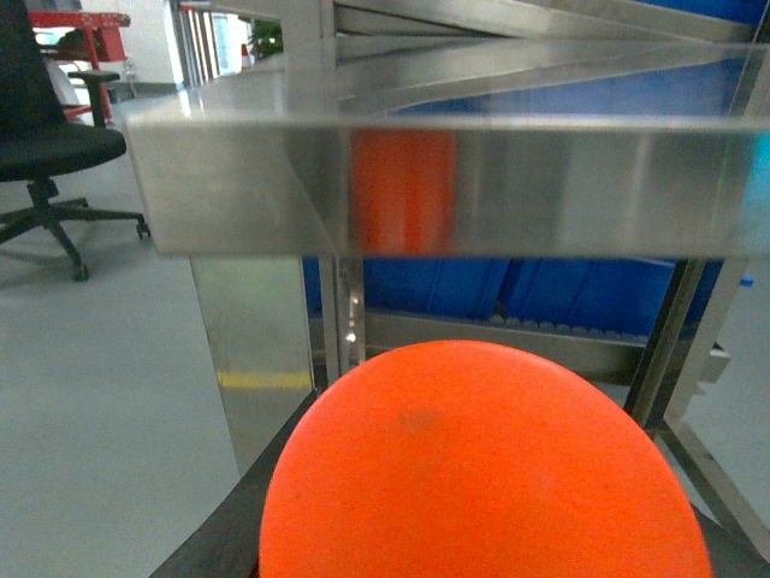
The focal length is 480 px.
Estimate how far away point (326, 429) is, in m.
0.073
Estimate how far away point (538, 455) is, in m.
0.066
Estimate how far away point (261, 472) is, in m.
0.081
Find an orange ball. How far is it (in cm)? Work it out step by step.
Pixel: (455, 458)
Endpoints: (279, 459), (663, 459)
Size in pixels = 663 - 279 = 384 px
Actual size ≈ 5.6 cm
Distance from the camera = focal length * actual size / size in pixels = 480 * 5.6 / 384 = 7.0 cm
